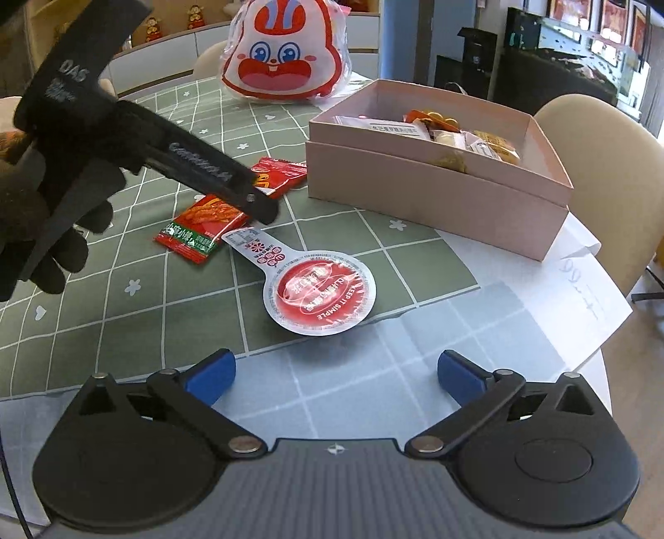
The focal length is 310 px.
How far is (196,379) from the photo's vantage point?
0.097 meters

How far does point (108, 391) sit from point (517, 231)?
0.244 metres

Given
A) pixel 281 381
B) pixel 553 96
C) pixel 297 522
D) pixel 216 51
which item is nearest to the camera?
pixel 297 522

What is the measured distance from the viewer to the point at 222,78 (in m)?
0.420

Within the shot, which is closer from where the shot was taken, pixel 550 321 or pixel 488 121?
pixel 550 321

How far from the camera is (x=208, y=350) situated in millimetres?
156

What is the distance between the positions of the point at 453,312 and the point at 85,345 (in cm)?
23.6

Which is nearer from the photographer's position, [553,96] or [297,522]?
[297,522]

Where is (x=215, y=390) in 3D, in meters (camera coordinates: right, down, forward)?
(-0.049, 0.045, 0.114)

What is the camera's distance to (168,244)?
0.688 feet

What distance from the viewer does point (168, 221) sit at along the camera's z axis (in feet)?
0.766

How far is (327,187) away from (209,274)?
0.112 m

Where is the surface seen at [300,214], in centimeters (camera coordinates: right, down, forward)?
(-2.7, -5.0, 23.2)

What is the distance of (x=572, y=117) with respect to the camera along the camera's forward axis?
428 mm

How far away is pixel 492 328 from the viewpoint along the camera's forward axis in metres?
0.165

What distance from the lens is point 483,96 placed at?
1.812 m

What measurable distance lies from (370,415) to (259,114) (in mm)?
440

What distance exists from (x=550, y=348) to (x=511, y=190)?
0.346 ft

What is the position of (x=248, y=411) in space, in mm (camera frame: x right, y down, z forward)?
(-42, 63, 135)

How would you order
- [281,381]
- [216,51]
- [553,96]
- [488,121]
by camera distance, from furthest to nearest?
[553,96]
[216,51]
[488,121]
[281,381]

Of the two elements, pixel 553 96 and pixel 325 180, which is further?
pixel 553 96

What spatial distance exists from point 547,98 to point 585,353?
2.061 meters

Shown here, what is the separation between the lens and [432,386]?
0.144 m
